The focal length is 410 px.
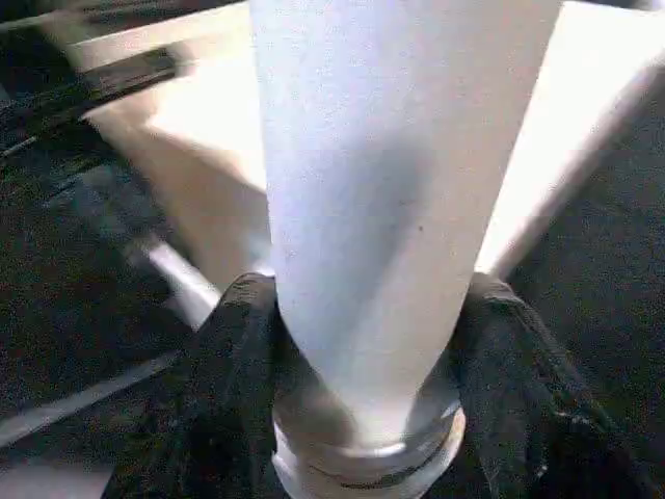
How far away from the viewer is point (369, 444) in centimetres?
9.1

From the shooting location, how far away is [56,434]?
0.149 m

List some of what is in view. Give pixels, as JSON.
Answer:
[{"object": "leg", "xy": [384, 187]}]

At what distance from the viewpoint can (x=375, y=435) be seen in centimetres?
8.9

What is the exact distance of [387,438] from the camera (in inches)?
3.55
